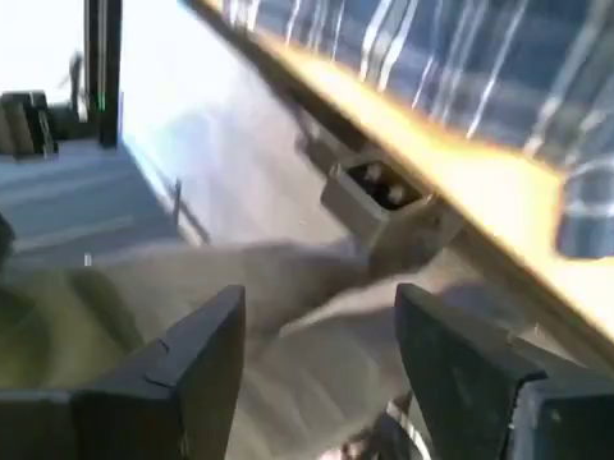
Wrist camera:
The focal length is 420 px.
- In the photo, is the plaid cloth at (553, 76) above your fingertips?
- Yes.
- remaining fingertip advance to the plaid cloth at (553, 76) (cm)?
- 8.0 cm.
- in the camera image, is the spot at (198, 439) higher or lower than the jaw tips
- Lower.
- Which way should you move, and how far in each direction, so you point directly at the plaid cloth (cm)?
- Right 9.7 cm and up 5.6 cm.
